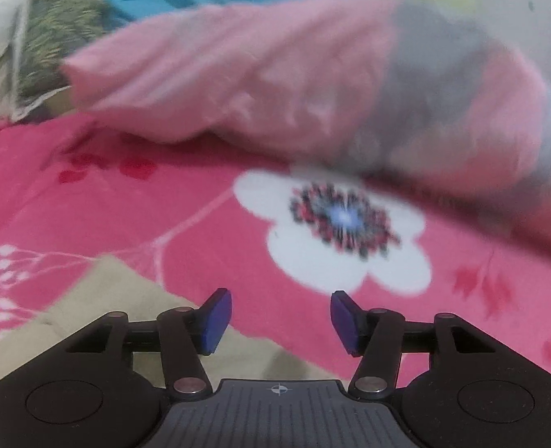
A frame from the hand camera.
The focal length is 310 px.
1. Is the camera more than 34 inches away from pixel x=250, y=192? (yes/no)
No.
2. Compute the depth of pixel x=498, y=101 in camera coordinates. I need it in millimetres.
308 millimetres.
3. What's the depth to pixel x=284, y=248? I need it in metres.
0.292 metres.
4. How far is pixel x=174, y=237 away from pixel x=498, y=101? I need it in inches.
16.8 inches.
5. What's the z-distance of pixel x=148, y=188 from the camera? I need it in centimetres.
30.9 centimetres.
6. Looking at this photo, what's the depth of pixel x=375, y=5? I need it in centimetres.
27.6 centimetres.
